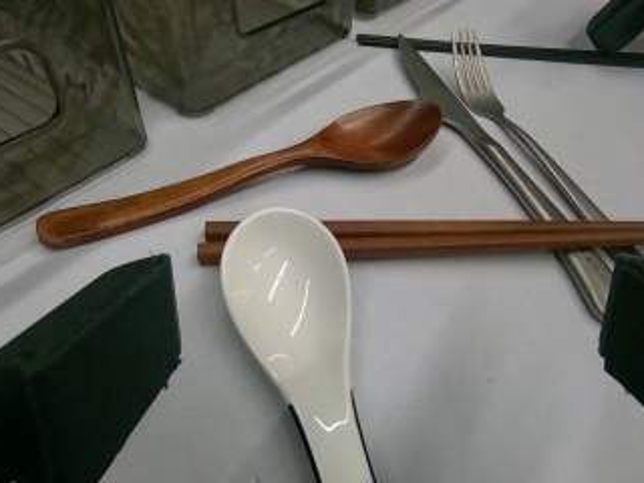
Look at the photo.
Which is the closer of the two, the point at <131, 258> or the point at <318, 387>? The point at <318, 387>
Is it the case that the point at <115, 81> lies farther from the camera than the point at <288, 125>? No
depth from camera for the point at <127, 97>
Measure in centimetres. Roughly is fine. 19 cm
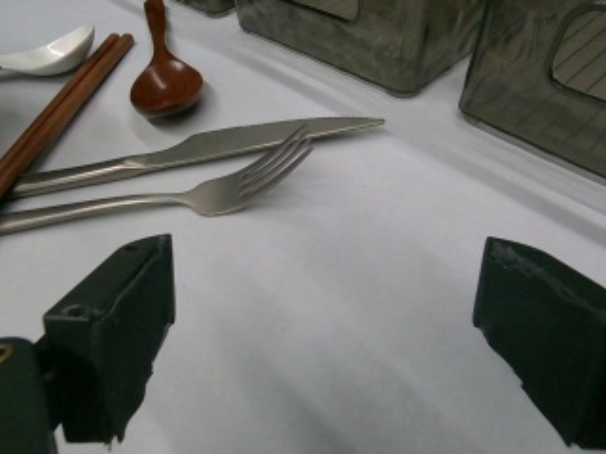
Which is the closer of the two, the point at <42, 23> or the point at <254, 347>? The point at <254, 347>
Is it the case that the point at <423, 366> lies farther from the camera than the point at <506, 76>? No
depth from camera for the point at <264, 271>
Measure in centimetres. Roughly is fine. 16 cm
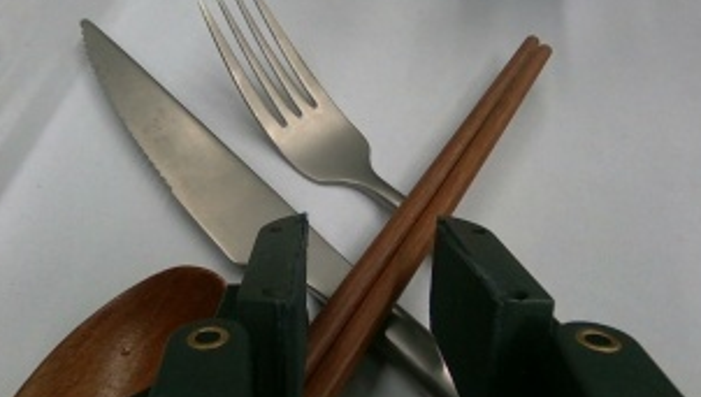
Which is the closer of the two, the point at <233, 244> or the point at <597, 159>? The point at <233, 244>
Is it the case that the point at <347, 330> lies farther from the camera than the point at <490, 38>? No
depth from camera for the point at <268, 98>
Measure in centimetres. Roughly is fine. 15 cm
